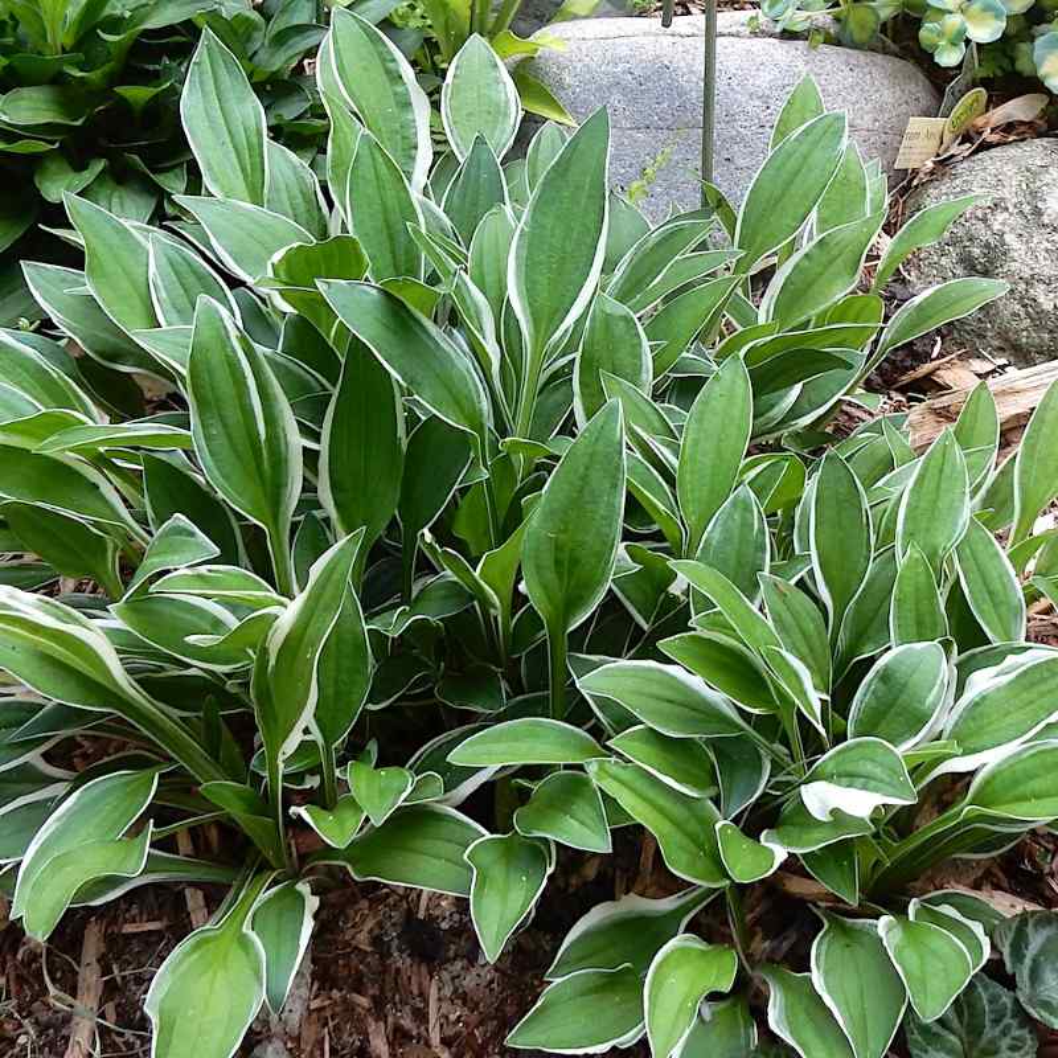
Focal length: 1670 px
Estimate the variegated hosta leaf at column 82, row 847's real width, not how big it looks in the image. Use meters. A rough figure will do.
0.05 meters

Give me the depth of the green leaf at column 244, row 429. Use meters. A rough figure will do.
0.79 meters

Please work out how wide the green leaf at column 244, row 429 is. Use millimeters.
47 millimeters

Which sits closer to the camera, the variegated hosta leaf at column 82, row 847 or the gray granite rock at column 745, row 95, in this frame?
the variegated hosta leaf

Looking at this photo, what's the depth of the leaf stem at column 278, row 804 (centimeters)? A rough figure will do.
78 centimeters

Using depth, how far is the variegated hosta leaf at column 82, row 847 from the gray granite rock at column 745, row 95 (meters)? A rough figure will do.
0.87 meters

